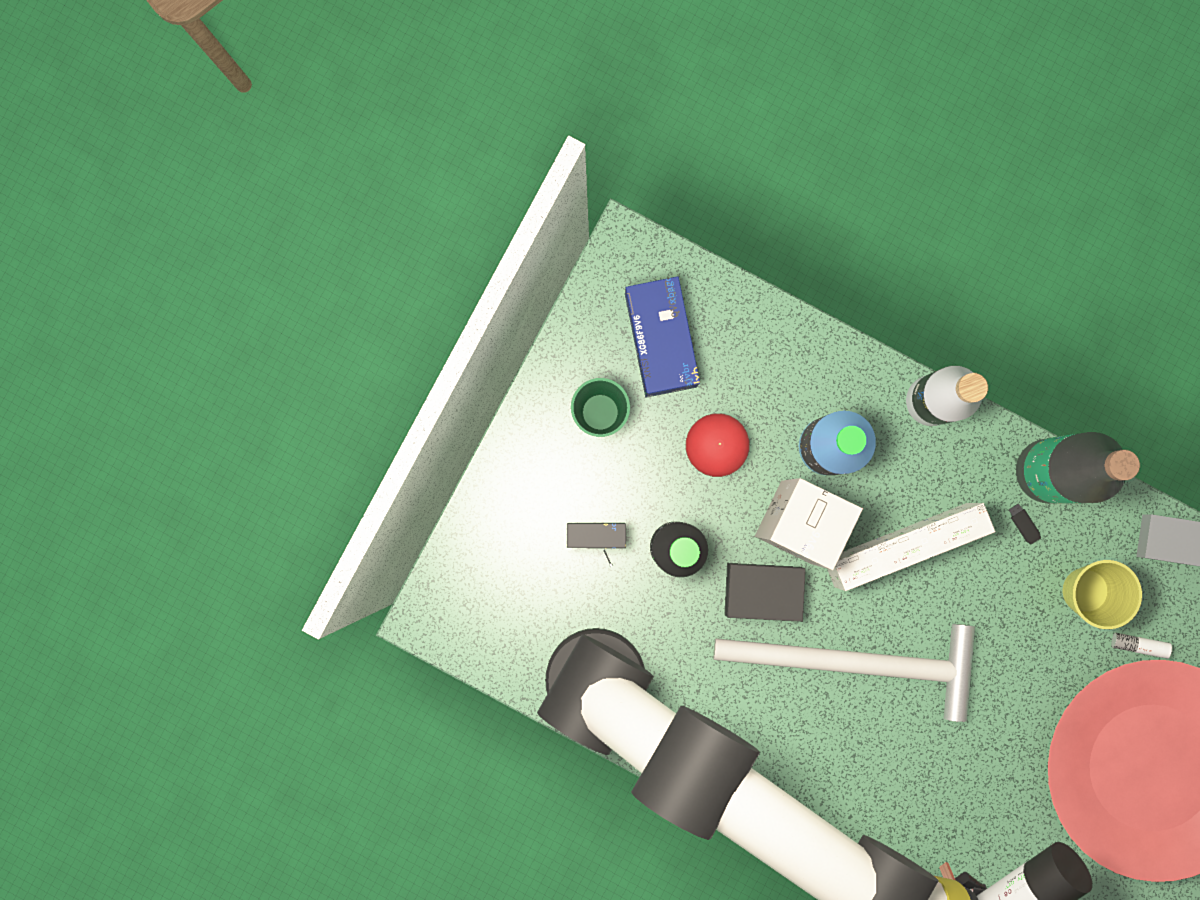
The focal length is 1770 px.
### Is the bottle at pixel (x=1075, y=468) less than 3ft away from where the picture was taken?
a) No b) Yes
a

### Let me know the depth of the box at pixel (x=661, y=337).
a) 29.0ft b) 3.1ft c) 13.8ft d) 6.5ft
d

### How far does the cup at pixel (x=600, y=407) lie from the point of view of this shot?
a) 6.8ft b) 12.7ft
a

### Please compute the straight-line distance between the bottle at pixel (x=1075, y=468) and the cup at pixel (x=600, y=407).
a) 16.8ft b) 3.8ft c) 8.0ft d) 1.8ft
d

### How much distance lies between the box at pixel (x=661, y=337) and the surface at (x=60, y=778), point to point?
a) 19.1ft b) 5.1ft c) 37.1ft d) 9.9ft
b

### Let me know whether the surface at (x=1109, y=579) is farther from the camera than 20ft.
a) No b) Yes
a

### At what distance from the camera does the surface at (x=1146, y=473) appear?
a) 6.2ft b) 9.8ft c) 3.9ft d) 2.4ft
b

### How far back from the surface at (x=495, y=390) is the surface at (x=348, y=430) along the optical axis?
a) 2.0ft b) 1.2ft
a

